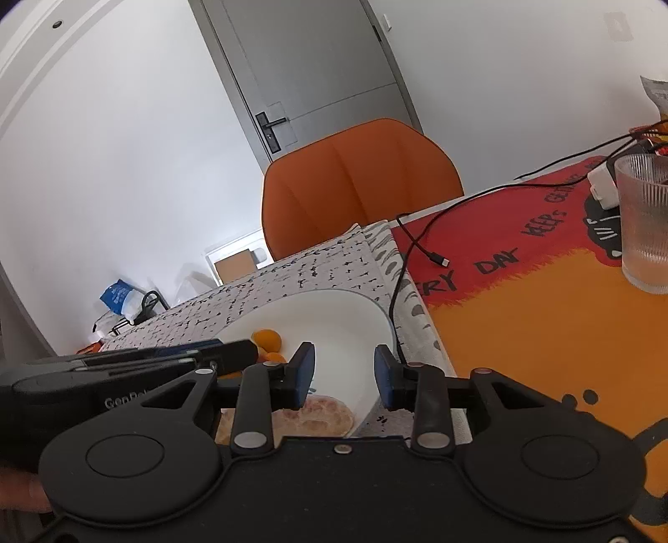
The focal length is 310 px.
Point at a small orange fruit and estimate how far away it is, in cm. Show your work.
Position in the image: (267, 340)
Opposite edges: (255, 332), (280, 347)
Apparent size = sqrt((280 - 255)^2 + (347 - 332)^2) = 29 px
Real size: about 2.8 cm
Distance = focal length * real size / apparent size = 310 * 2.8 / 29 = 29.9 cm
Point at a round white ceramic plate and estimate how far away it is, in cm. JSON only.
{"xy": [344, 323], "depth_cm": 26.5}
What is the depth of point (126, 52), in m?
1.14
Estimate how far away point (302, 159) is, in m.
0.73
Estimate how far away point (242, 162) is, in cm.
155.6
